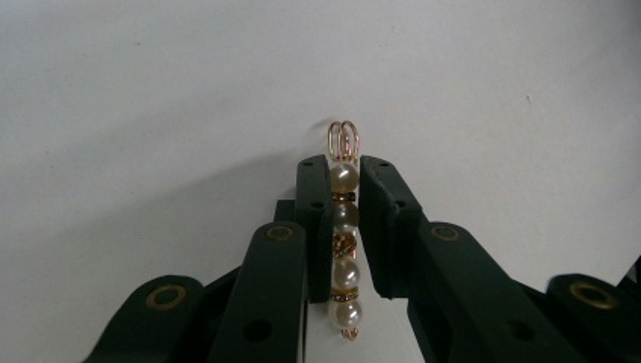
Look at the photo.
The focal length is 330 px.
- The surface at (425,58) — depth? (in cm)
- ~13.8 centimetres
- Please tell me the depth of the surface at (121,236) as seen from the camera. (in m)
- ~0.090 metres
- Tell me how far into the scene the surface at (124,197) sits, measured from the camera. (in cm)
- ~9.1 centimetres
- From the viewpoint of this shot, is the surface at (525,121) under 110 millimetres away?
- no
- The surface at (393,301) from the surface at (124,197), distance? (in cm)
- ~9.8 centimetres
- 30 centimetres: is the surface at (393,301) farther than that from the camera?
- no
